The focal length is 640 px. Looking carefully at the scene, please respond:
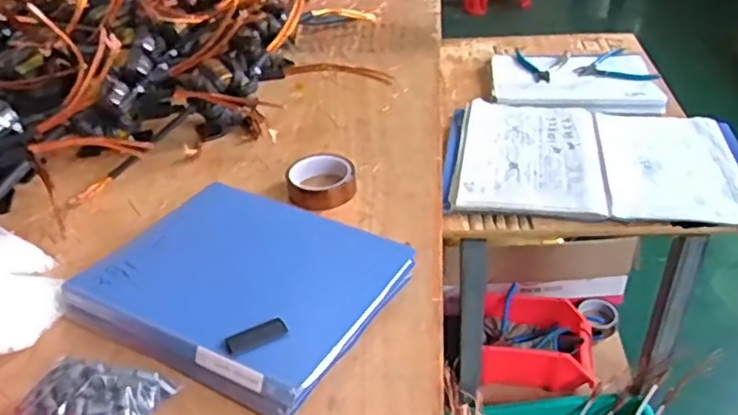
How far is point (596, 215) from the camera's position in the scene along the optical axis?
2.852 ft

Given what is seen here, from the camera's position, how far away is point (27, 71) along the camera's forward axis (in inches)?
41.82

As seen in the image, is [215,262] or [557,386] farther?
[557,386]

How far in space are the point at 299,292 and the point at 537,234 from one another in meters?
0.37

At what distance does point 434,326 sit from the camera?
0.69 meters

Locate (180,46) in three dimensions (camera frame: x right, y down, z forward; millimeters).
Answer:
(-335, -287, 1200)

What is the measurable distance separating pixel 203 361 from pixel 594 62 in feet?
3.19

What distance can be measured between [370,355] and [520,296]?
2.296 ft

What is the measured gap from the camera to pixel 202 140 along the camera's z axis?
3.366 feet

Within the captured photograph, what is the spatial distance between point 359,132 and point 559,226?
0.34 m

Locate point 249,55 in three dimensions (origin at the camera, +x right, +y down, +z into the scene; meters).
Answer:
(-0.204, -0.263, 1.147)

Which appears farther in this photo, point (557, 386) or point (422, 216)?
point (557, 386)

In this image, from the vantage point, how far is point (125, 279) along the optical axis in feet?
2.37

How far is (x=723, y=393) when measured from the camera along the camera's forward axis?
1.33 metres

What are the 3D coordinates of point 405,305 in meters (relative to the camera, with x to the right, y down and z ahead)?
(0.041, 0.108, 0.699)

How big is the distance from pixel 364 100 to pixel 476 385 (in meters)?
0.55

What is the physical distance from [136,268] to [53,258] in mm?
140

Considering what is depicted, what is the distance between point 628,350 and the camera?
139.8cm

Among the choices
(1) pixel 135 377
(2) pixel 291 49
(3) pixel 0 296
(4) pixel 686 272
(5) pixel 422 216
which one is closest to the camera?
(1) pixel 135 377

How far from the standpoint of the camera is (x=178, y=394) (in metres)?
0.63

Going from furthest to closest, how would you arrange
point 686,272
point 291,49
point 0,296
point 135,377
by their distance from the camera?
point 291,49, point 686,272, point 0,296, point 135,377

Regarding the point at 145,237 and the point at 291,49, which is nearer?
the point at 145,237

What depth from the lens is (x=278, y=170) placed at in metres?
0.94
